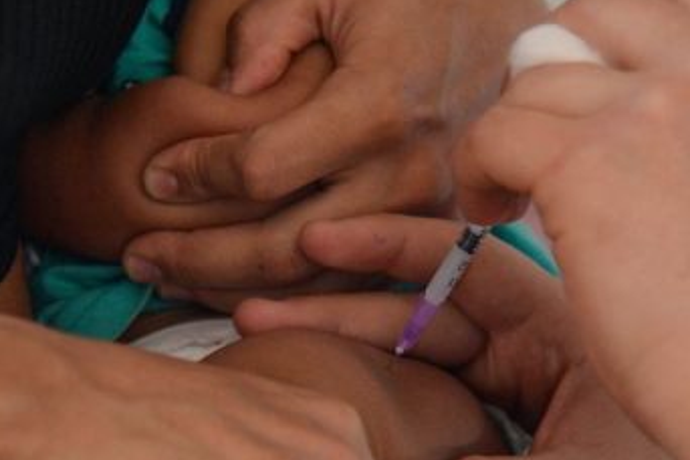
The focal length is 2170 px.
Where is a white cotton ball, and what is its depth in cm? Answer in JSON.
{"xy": [549, 49], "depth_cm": 54.8}
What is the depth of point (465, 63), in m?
0.70
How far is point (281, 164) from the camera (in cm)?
64.7
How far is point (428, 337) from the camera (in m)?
0.67
